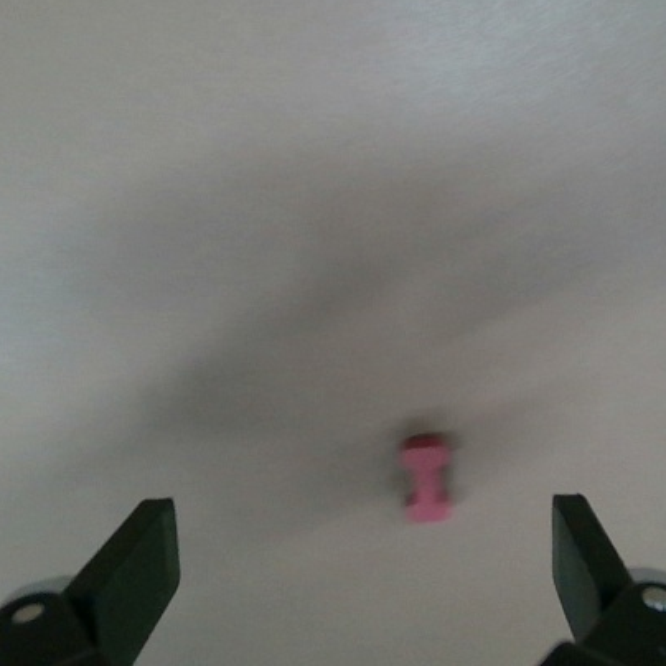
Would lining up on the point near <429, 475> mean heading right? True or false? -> true
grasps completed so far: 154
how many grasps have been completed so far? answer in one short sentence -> 154 grasps have been completed so far.
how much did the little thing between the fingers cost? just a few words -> can't tell from a photo
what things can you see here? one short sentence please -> a small pink object on a plain greyish surface, with two dark gripper fingers at the bottom corners.
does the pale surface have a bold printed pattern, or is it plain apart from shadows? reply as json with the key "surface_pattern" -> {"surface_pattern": "plain apart from shadows"}
